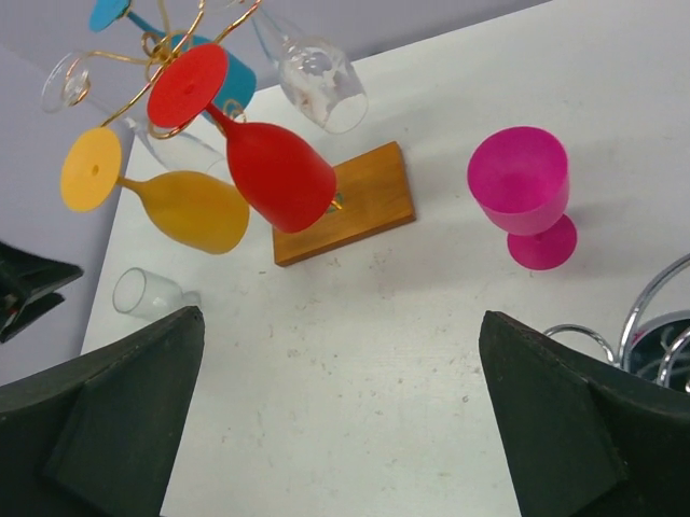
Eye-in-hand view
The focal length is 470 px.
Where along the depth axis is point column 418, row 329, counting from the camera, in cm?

56.1 centimeters

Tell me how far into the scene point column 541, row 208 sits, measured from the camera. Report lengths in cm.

37.6 centimeters

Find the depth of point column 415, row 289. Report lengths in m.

0.580 meters

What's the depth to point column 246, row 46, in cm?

77.1 centimeters

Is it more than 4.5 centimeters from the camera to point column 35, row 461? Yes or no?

yes

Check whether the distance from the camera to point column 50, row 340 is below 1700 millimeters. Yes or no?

yes

